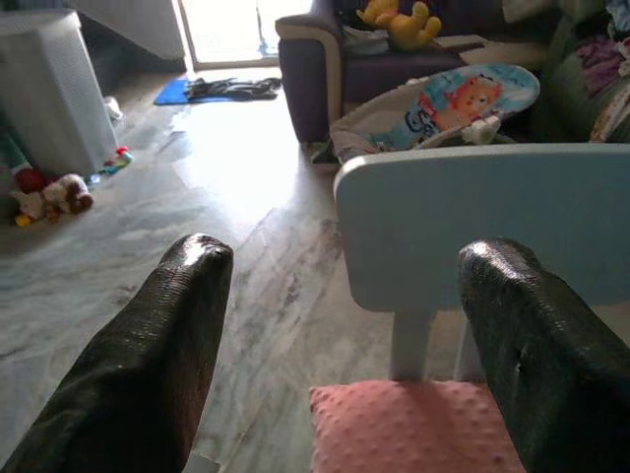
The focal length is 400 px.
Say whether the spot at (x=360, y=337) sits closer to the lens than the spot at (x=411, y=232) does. no
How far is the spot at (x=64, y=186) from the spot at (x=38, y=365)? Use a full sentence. The estimated distance from the spot at (x=38, y=365) to the spot at (x=64, y=186) is 68.7 cm.
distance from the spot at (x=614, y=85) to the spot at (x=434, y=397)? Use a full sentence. Measured point to point, the spot at (x=614, y=85) and the spot at (x=434, y=397) are 105.9 cm apart.
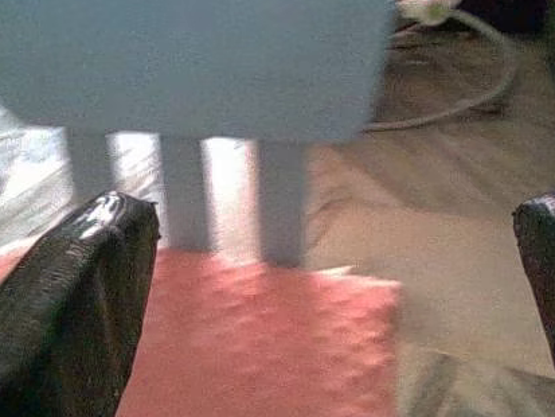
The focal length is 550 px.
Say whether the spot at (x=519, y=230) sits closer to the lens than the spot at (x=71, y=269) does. no
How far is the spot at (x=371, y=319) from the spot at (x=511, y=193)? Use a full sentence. The estimated distance from the spot at (x=511, y=193) to the spot at (x=371, y=319) is 76.8 cm.
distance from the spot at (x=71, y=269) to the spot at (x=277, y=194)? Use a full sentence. Measured point to point, the spot at (x=71, y=269) and the spot at (x=277, y=194) are 41.3 cm apart.
